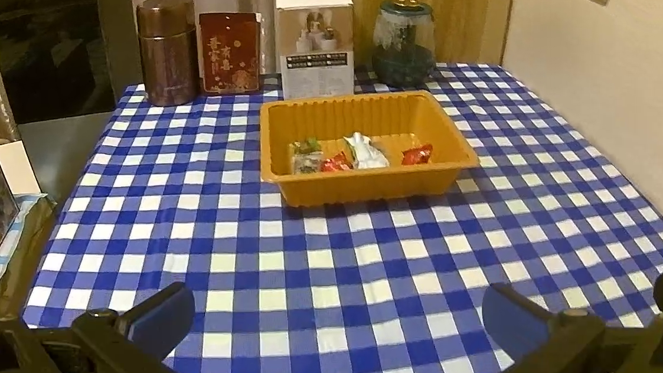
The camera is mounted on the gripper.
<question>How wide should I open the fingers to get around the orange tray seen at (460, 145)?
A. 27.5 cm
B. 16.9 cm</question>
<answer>A</answer>
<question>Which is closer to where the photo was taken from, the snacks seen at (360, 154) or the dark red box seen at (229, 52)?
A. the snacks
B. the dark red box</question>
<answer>A</answer>
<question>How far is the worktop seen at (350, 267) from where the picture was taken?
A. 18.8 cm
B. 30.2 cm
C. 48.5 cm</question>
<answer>C</answer>
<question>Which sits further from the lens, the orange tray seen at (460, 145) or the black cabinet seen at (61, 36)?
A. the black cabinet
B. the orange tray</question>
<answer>A</answer>
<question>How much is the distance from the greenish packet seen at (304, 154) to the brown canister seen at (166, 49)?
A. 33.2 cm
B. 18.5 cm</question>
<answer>A</answer>
